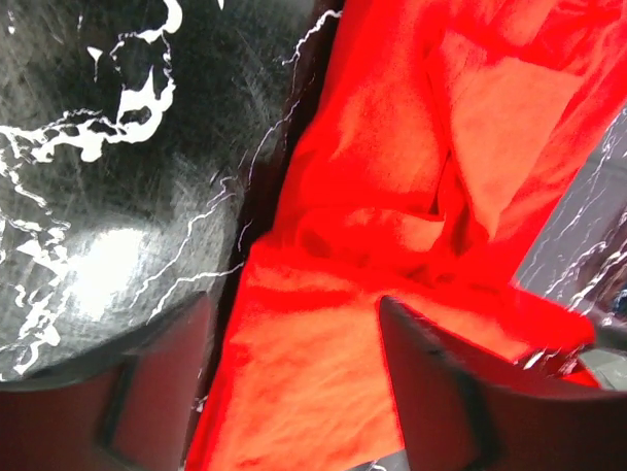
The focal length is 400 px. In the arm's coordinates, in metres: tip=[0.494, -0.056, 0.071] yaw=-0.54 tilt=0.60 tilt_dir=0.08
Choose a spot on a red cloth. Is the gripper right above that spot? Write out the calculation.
Red cloth: pixel (465, 110)
Where the gripper would land: (239, 239)
Gap right in the image ~ 0.095 m
Gap up in the image ~ 0.057 m
Image right, in the arm's axes = (cos(yaw), sin(yaw)) = (cos(-0.54), sin(-0.54)) = (0.858, -0.514)
Image up, in the arm's axes = (-sin(yaw), cos(yaw)) = (0.514, 0.858)
Move = gap right * image right + gap up * image up = 0.095 * (0.858, -0.514) + 0.057 * (0.514, 0.858) = (0.111, 0.000) m
Goal = tip + move = (0.494, -0.056) + (0.111, 0.000) = (0.605, -0.056) m
Length of the move = sqrt(0.111**2 + 0.000**2) = 0.111 m
Lined up (within 0.02 m)? 0.111 >= 0.02, so no
